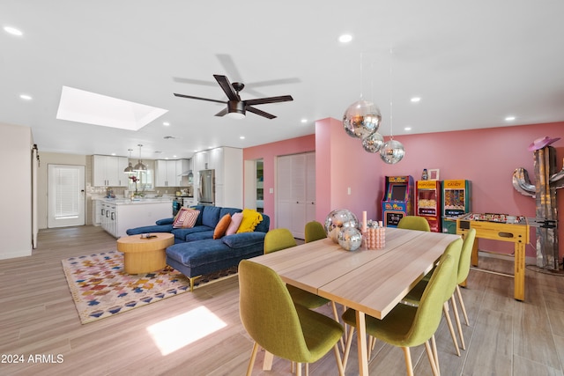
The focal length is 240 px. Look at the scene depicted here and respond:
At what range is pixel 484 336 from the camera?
80.8 inches

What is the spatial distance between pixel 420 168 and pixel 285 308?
5.03 m

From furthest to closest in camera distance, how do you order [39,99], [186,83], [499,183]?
[499,183]
[39,99]
[186,83]

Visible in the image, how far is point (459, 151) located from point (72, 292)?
655 centimetres

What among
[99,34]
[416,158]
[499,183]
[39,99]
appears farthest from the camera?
[416,158]

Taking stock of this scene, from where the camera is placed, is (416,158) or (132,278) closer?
(132,278)

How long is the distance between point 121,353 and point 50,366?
0.45m

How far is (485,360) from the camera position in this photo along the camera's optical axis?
1.78 meters

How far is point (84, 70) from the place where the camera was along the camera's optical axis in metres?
2.34

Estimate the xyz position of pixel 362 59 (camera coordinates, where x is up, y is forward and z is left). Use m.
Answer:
(1.17, 2.15, -0.73)

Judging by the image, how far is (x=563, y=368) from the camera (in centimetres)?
169

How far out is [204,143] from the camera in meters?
6.25

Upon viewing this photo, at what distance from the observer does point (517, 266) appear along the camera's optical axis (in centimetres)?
269

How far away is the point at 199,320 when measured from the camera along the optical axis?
2.29m

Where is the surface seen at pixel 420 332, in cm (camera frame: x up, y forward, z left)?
(-74, 121, -71)

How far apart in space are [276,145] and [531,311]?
5.07 metres

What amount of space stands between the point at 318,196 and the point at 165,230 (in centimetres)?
298

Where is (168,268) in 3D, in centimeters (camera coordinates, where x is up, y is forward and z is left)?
(-124, 368, 176)

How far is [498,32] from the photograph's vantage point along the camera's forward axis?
1.76m

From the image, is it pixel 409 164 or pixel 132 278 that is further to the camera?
pixel 409 164

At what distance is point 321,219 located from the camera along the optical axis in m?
3.99

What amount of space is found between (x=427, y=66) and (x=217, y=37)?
1942 millimetres

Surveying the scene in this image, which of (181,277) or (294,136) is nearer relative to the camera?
(181,277)
